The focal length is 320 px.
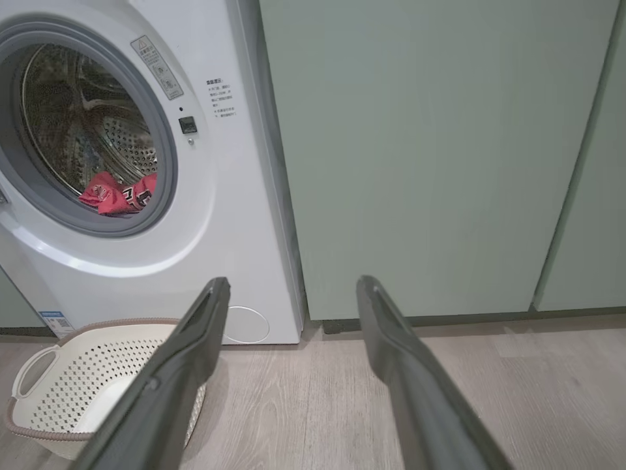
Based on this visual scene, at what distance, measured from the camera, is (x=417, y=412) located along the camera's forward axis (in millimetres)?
65

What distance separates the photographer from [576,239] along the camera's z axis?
551 mm

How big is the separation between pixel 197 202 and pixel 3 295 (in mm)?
608

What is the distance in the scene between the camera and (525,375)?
0.611 metres

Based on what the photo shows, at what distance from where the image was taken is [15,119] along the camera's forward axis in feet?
1.772

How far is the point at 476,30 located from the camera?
16.31 inches

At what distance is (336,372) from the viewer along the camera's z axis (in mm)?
658

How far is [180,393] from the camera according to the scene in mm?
66

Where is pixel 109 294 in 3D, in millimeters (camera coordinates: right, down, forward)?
(-442, 129, 654)

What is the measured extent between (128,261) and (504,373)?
78.1 centimetres

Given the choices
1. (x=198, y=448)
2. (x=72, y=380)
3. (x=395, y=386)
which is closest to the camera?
(x=395, y=386)

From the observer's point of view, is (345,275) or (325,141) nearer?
(325,141)

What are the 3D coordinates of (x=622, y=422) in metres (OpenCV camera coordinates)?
(0.517, 0.310, 0.510)

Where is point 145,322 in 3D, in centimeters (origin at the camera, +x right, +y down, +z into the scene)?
(-34.7, 18.3, 62.9)

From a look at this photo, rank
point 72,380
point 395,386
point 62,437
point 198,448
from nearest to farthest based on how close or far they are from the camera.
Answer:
point 395,386, point 62,437, point 198,448, point 72,380

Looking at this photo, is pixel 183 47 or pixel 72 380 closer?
pixel 183 47

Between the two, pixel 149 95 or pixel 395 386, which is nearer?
pixel 395 386

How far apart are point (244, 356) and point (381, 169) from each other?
51.4 cm

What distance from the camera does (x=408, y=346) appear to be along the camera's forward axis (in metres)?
0.079

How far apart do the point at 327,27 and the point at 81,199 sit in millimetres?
582

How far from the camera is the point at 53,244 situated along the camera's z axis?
0.618m

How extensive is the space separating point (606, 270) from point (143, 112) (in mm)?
822

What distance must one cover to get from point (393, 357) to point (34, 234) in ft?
2.605
